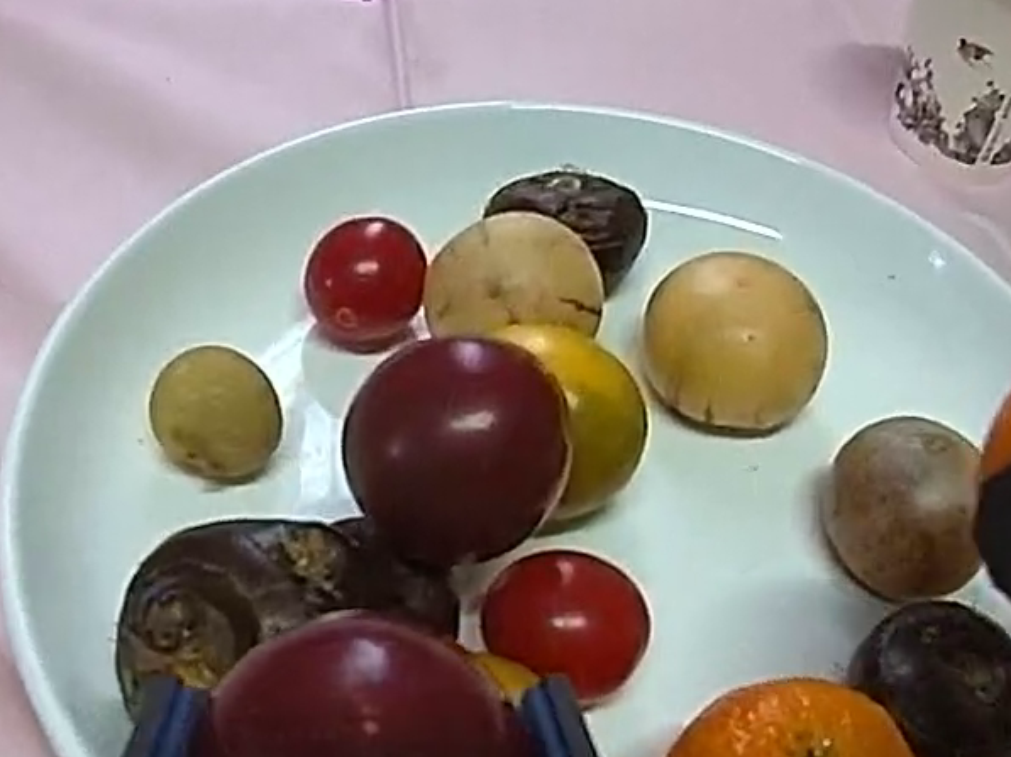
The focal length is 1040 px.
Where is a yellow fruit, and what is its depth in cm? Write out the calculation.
Pixel: (605, 410)
Opposite edges: (556, 325), (610, 499)
Apparent size = √((610 − 556)² + (499 − 325)²) = 182 px
Real size ≈ 3.7 cm
Distance = focal length × real size ÷ apparent size = 1040 × 3.7 ÷ 182 = 21.1 cm
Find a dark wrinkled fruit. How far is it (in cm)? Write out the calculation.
Pixel: (586, 204)
Opposite edges: (520, 179), (641, 251)
Apparent size = √((641 − 520)² + (251 − 179)²) = 141 px
Real size ≈ 3.7 cm
Distance = focal length × real size ÷ apparent size = 1040 × 3.7 ÷ 141 = 27.3 cm
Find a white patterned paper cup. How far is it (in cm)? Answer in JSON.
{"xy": [999, 5], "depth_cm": 26.5}
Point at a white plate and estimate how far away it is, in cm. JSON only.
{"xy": [737, 571], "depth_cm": 21.4}
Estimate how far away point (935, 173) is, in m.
0.320
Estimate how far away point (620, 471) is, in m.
0.207
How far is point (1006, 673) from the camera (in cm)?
16.8
